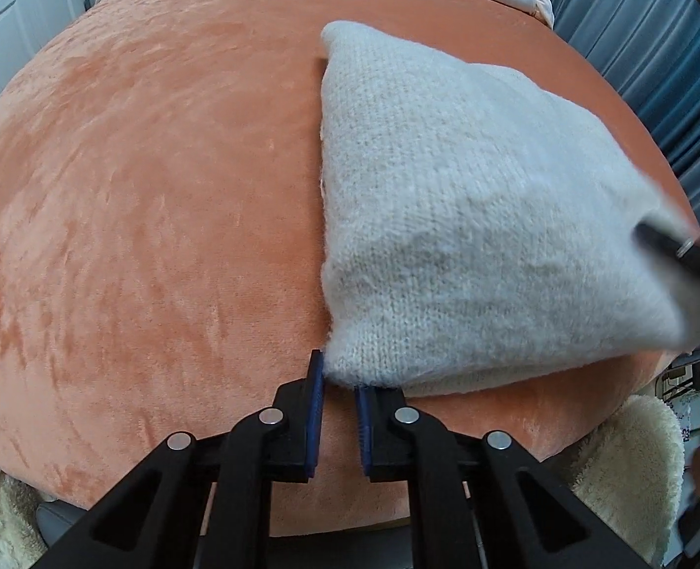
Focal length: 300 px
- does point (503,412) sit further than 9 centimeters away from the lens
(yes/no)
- yes
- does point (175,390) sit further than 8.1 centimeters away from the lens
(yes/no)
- yes
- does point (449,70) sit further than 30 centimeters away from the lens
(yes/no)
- no
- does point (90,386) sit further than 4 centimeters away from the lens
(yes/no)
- yes
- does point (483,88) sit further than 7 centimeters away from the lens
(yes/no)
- yes
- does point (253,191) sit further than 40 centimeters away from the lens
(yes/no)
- no
